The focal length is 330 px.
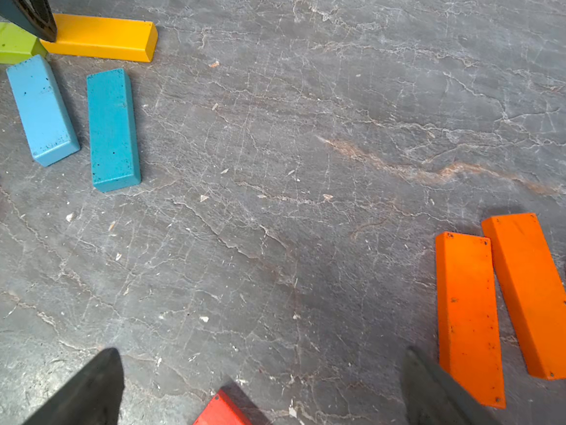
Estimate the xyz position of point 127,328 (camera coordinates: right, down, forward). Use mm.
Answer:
(-99, 68, 206)

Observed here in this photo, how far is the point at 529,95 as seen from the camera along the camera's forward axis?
0.276m

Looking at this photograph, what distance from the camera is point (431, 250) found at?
0.233 meters

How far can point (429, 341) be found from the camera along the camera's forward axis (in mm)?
216

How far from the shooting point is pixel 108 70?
243mm

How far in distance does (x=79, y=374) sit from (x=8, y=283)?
185 millimetres

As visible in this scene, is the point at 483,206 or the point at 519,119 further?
the point at 519,119

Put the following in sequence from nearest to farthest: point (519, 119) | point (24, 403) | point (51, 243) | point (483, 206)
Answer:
point (24, 403) → point (51, 243) → point (483, 206) → point (519, 119)

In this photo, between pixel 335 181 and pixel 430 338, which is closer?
pixel 430 338

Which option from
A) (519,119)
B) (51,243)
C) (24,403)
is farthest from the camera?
(519,119)

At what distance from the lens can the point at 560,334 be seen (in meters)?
0.208

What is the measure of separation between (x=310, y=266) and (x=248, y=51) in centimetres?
17.8

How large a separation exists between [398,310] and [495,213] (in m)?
0.098

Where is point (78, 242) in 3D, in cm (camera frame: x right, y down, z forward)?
(-14.2, 1.9, 22.0)

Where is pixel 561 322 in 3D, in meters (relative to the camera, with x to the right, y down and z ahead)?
(0.163, 0.059, 0.210)

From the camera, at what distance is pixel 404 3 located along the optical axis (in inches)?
11.82

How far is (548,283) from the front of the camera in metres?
0.216

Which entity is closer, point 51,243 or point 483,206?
point 51,243

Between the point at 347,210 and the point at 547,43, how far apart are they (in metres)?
0.236

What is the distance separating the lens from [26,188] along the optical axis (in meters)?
0.230

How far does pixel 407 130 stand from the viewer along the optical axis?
260 mm

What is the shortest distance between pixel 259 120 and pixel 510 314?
20.8 cm

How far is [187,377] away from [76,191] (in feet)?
0.478
